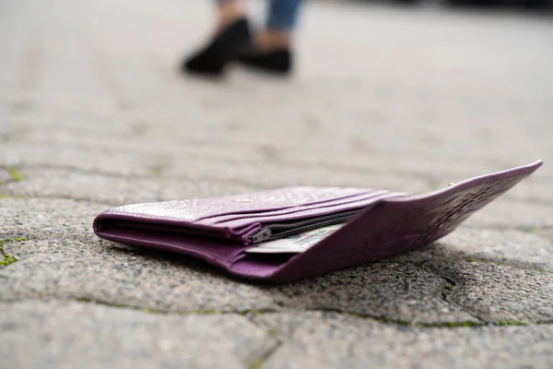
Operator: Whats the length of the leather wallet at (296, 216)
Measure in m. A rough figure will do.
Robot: 0.20
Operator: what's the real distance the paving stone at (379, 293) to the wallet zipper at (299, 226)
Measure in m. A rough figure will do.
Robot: 0.05
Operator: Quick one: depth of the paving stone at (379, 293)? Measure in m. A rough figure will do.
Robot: 0.44
